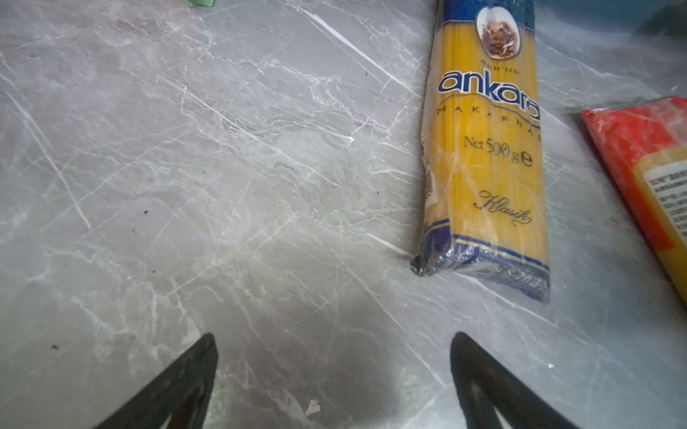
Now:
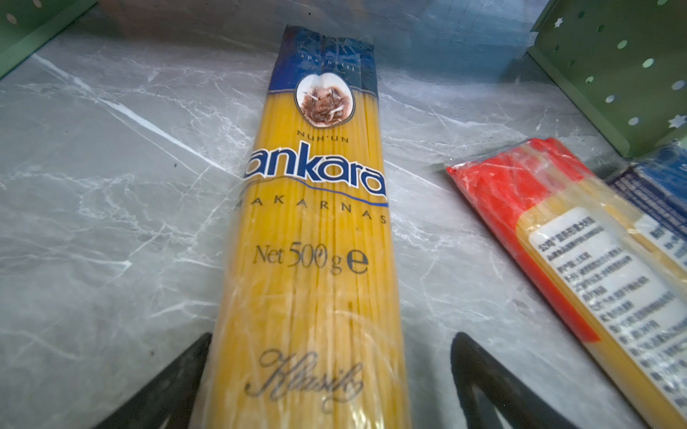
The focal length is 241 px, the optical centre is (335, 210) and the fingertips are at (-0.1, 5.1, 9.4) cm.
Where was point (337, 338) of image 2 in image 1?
[518, 195]
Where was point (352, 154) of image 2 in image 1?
[520, 85]
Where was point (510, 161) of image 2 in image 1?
[648, 112]
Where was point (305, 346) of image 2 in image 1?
[502, 194]
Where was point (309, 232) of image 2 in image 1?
[496, 135]
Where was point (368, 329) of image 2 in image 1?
[533, 196]
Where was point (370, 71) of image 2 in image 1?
[531, 7]
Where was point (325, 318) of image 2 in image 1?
[511, 183]
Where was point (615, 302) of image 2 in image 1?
out of view
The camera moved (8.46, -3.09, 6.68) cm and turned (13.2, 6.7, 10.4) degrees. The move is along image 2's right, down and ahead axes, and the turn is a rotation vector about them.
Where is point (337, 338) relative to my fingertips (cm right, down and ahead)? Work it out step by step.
In image 1: (518, 195)
Lens distortion: small
Without the rotation = (518, 195) rotated by (-13.2, -6.7, -10.4) degrees = (476, 222)
Shift in x = 476 - 337 = 139 px
Pixels from centre = 476 - 335 = 141 px
Depth = (focal length · move right - pixels from centre · move ahead) / shift = (241 · 8.46 - 141 · 6.68) / 139 = (2038.86 - 941.88) / 139 = 1096.98 / 139 = 7.9 cm
Right of the camera ≈ 0.1 cm
Down from the camera ≈ 3.9 cm
Offset = (right, down, depth) - fingertips = (0.1, 3.9, 7.9) - (-0.1, 5.1, 9.4) = (0.2, -1.2, -1.5) cm
Would the fingertips close on that exact spot? maybe
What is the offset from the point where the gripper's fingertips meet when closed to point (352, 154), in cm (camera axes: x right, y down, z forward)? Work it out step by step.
In image 1: (520, 85)
Lens distortion: small
Without the rotation = (520, 85) rotated by (-13.2, -6.7, -10.4) degrees = (448, 131)
Shift in x = 448 - 352 = 96 px
Pixels from centre = 448 - 335 = 113 px
Depth = (focal length · move right - pixels from centre · move ahead) / shift = (241 · 8.46 - 113 · 6.68) / 96 = (2038.86 - 754.84) / 96 = 1284.02 / 96 = 13.4 cm
Right of the camera ≈ 1.0 cm
Down from the camera ≈ -2.9 cm
Offset = (right, down, depth) - fingertips = (1.0, -2.9, 13.4) - (-0.1, 5.1, 9.4) = (1.1, -8.0, 4.0) cm
Would the fingertips close on that exact spot? no
